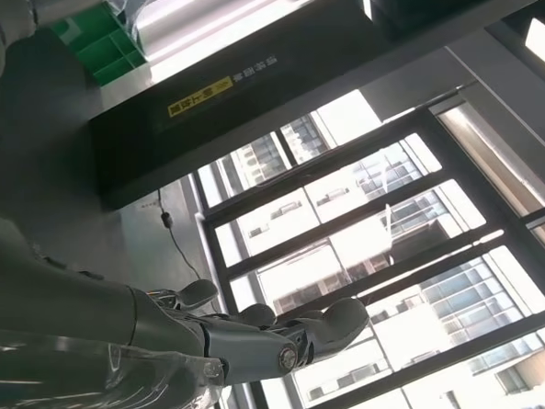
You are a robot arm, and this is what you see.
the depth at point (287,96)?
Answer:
44.9 cm
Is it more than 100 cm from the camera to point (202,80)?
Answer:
Nope
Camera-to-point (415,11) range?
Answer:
44.9 cm
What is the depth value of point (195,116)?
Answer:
47.1 cm
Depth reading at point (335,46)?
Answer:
46.0 cm
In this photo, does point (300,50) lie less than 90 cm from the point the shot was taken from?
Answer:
Yep
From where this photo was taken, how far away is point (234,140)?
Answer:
45.9 cm
